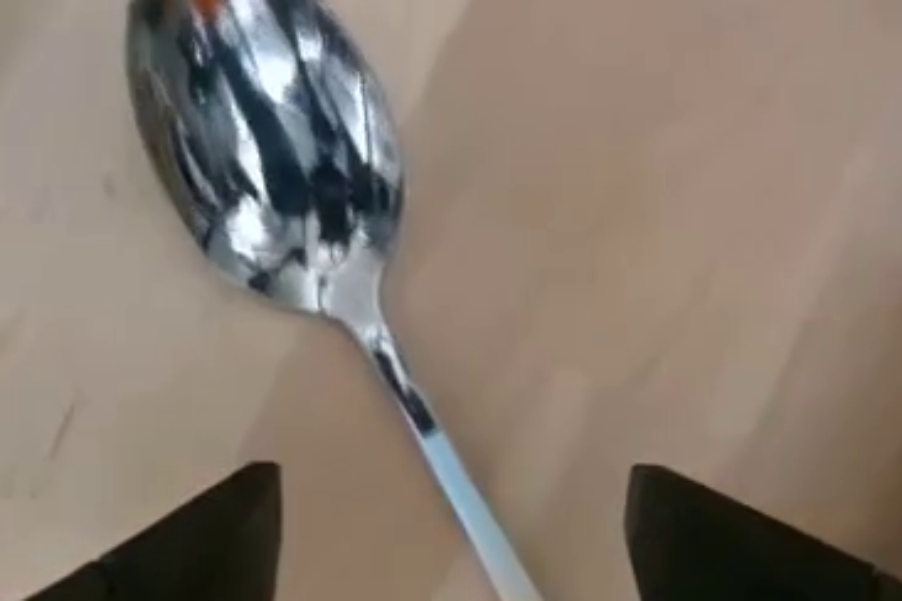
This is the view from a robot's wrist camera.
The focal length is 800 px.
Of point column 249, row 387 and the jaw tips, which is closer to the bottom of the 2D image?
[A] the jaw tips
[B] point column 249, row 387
A
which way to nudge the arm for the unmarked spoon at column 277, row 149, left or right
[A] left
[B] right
A
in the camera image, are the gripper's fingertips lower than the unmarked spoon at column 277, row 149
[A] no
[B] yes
B
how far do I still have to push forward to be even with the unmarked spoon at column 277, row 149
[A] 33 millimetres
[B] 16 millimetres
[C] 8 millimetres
A
